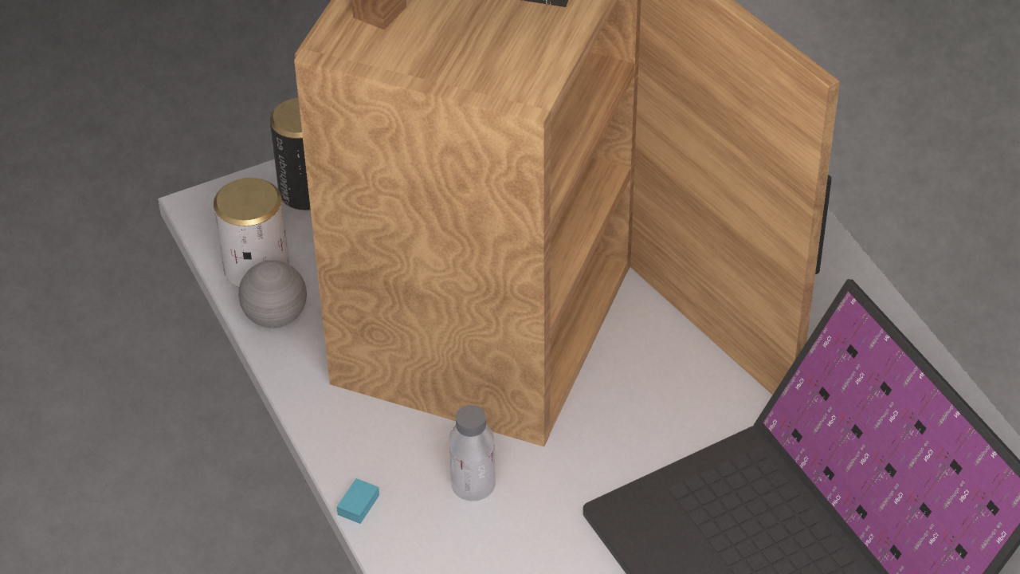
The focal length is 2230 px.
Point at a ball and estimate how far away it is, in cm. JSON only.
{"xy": [272, 293], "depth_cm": 239.1}
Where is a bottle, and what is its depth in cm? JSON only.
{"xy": [472, 455], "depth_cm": 222.4}
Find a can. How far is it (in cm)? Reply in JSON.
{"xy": [249, 226], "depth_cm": 240.3}
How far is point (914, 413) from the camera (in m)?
2.167
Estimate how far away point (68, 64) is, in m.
3.715
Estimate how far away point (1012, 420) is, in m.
3.169
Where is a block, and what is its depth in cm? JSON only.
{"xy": [358, 501], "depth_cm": 226.2}
